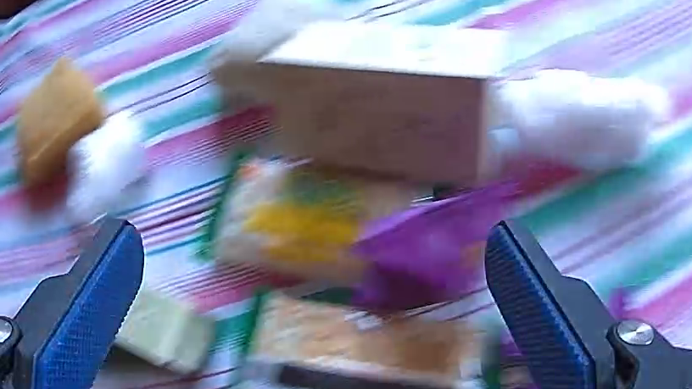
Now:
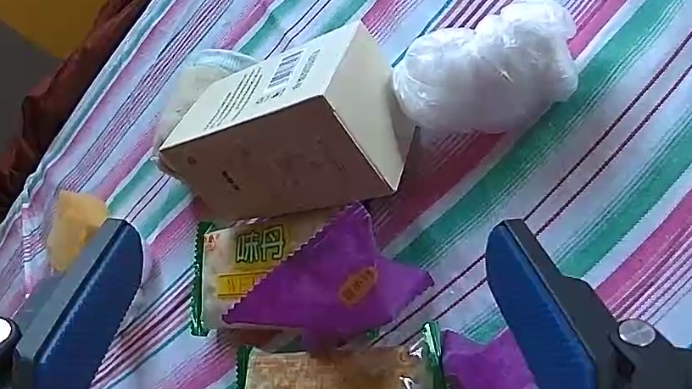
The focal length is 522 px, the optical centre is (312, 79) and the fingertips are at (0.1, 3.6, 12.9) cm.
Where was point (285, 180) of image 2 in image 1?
[391, 137]
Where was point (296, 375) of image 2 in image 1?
[336, 329]
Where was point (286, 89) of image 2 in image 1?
[435, 59]
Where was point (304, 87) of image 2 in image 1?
[463, 63]
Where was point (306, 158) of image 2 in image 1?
[429, 126]
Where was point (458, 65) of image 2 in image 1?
[578, 105]
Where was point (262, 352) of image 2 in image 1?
[289, 297]
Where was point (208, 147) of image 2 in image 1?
[327, 78]
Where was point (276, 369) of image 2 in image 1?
[310, 319]
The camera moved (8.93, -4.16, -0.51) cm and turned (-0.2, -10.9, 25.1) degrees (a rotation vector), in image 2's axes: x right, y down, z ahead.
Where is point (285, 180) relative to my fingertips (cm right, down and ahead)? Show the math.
Same point in image 1: (391, 137)
Lens distortion: small
With the camera's turn undone = (391, 137) rotated by (0.2, 10.9, -25.1) degrees = (512, 75)
Shift in x = 512 − 285 = 227 px
Pixels from centre = 512 − 312 = 200 px
Depth = (focal length × move right − pixels from centre × move ahead) ÷ shift = (522 × 8.93 − 200 × (-0.51)) ÷ 227 = (4661.46 − (-102)) ÷ 227 = 4763.46 ÷ 227 = 21.0 cm
Right of the camera = (x − centre x) × depth ÷ focal length = (285 − 312) × 21.0 ÷ 522 = -1.1 cm
Down from the camera = (y − centre y) × depth ÷ focal length = (180 − 79) × 21.0 ÷ 522 = 4.1 cm
Offset = (right, down, depth) − fingertips = (-1.1, 4.1, 21.0) − (0.1, 3.6, 12.9) = (-1.2, 0.5, 8.1) cm
Is that point where the fingertips would close? no
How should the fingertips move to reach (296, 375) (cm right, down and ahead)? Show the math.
Same point in image 1: (336, 329)
Lens distortion: noticeable, but triangulation still works here
With the camera's turn undone = (336, 329) rotated by (0.2, 10.9, -25.1) degrees = (544, 281)
Shift in x = 544 − 296 = 248 px
Pixels from centre = 544 − 312 = 232 px
Depth = (focal length × move right − pixels from centre × move ahead) ÷ shift = (522 × 8.93 − 232 × (-0.51)) ÷ 248 = (4661.46 − (-118.32)) ÷ 248 = 4779.78 ÷ 248 = 19.3 cm
Right of the camera ≈ -0.7 cm
Down from the camera ≈ 12.4 cm
Offset = (right, down, depth) − fingertips = (-0.7, 12.4, 19.3) − (0.1, 3.6, 12.9) = (-0.8, 8.8, 6.4) cm
Is that point where the fingertips would close? no
